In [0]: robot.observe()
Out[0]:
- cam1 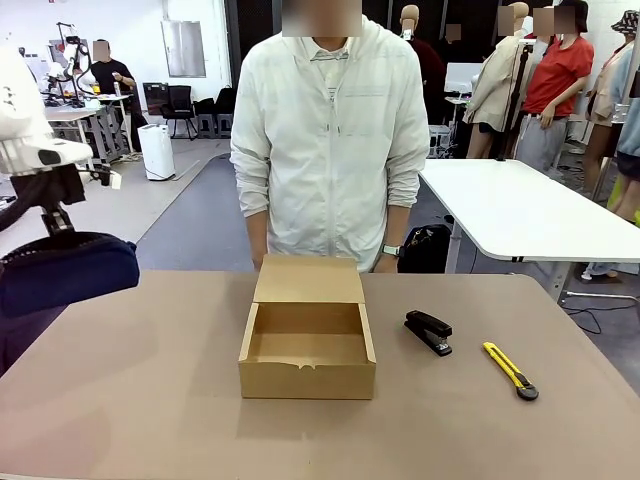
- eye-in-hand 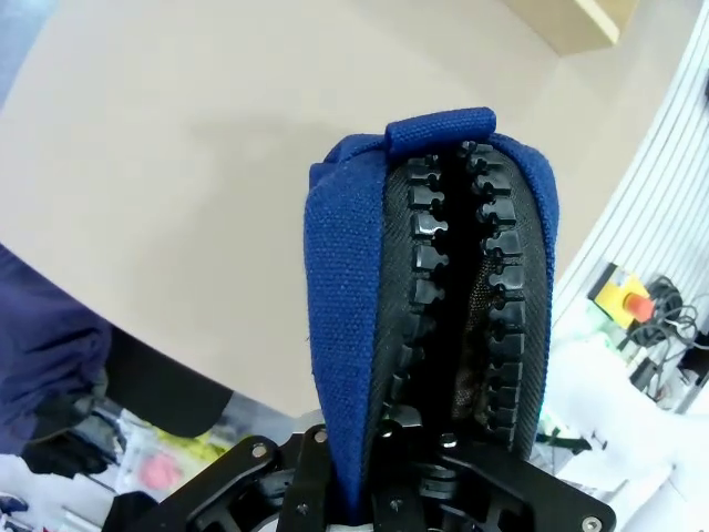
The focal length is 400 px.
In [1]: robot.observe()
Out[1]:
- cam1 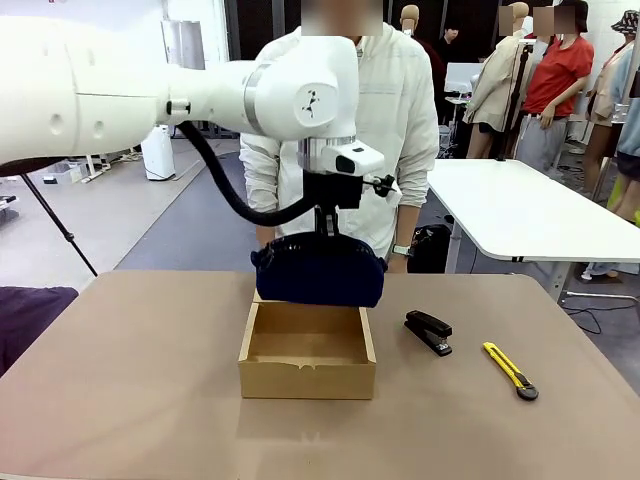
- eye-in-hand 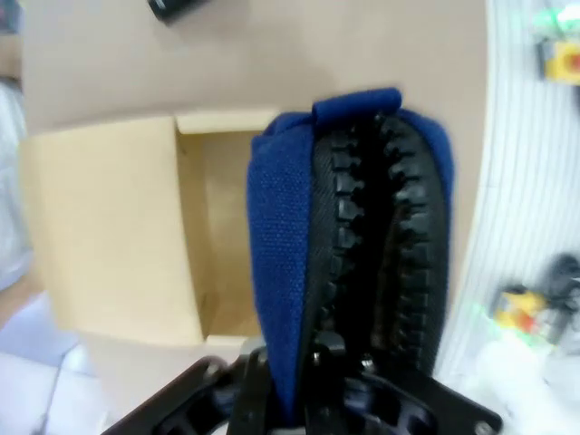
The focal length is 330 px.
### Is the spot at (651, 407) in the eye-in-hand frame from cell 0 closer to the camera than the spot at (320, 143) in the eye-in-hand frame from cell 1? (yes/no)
no

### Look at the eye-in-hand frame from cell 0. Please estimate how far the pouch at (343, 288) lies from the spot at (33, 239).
384 millimetres

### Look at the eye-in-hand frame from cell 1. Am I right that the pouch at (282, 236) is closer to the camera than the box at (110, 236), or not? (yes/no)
yes

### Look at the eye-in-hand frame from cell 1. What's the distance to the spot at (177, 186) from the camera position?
273 millimetres

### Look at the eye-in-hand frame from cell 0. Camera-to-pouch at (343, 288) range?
90 millimetres

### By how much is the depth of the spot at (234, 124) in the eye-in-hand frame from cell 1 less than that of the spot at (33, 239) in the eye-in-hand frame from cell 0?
55 millimetres

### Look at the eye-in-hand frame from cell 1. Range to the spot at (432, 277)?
94 millimetres

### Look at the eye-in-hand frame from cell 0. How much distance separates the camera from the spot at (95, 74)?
274 millimetres

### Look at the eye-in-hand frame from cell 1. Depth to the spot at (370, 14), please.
294 millimetres

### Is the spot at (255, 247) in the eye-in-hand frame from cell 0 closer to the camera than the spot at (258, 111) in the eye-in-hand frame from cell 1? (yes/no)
no

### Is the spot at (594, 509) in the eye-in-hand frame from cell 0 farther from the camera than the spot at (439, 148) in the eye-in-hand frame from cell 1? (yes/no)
no

